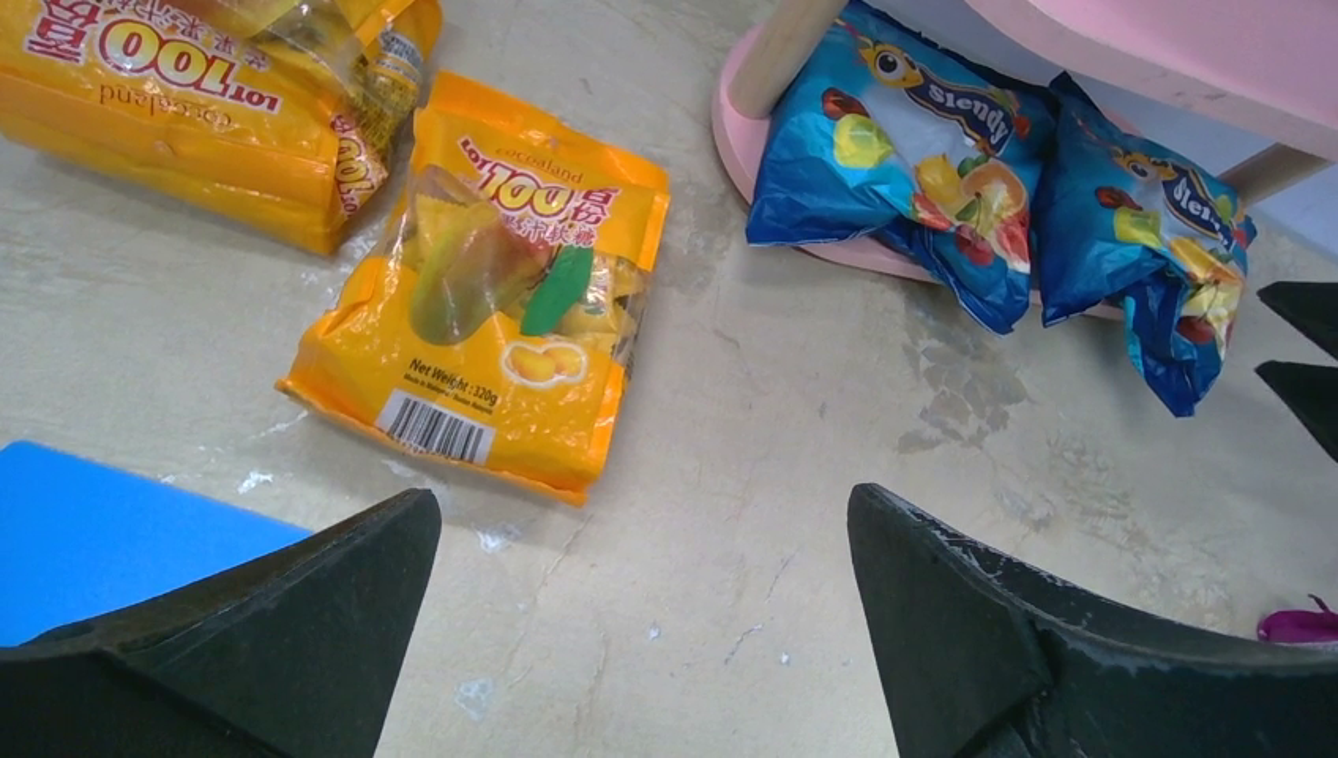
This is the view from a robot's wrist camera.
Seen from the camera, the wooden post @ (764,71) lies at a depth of 37.1 centimeters.
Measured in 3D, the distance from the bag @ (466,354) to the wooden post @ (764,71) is 23.0 centimeters.
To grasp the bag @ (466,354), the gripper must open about 11.0 centimeters.
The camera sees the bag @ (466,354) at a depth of 27.1 centimeters.
